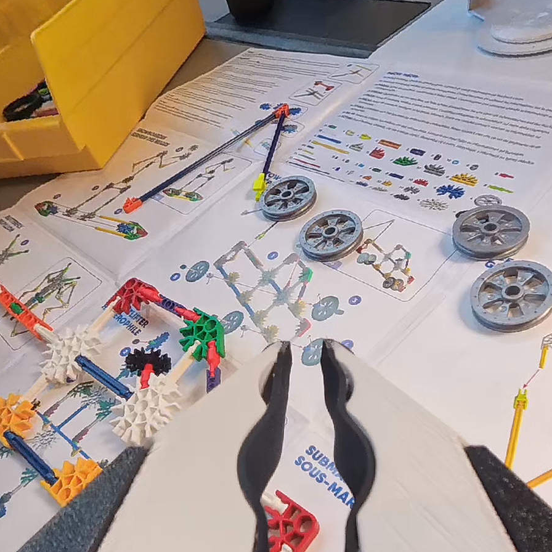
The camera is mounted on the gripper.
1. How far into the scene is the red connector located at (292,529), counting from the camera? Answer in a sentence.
The distance between the lens and the red connector located at (292,529) is 180 millimetres.
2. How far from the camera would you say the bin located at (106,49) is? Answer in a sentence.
The bin located at (106,49) appears at a camera distance of 484 millimetres.
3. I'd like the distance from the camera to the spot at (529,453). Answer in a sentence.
The spot at (529,453) has a depth from the camera of 176 millimetres.
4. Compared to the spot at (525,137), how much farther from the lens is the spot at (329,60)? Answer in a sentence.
How much farther the spot at (329,60) is than the spot at (525,137) from the camera: 169 millimetres.
